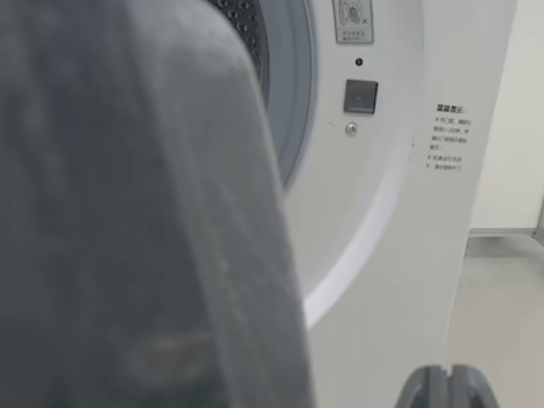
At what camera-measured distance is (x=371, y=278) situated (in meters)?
0.46

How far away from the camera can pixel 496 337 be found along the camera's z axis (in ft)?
3.37

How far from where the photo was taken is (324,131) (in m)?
0.43

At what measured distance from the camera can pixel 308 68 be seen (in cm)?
41.5

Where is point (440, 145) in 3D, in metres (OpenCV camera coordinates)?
(0.109, -0.039, 0.433)

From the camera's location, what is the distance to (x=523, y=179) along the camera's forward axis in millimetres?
1223

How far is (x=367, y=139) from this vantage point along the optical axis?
0.44 metres

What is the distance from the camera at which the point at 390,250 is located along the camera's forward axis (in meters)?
0.46

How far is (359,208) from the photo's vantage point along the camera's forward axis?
0.46m

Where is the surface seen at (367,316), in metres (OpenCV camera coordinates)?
(0.067, 0.081, 0.476)

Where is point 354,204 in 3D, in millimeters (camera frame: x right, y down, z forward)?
(55, 0, 454)

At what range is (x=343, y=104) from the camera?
42.8 centimetres
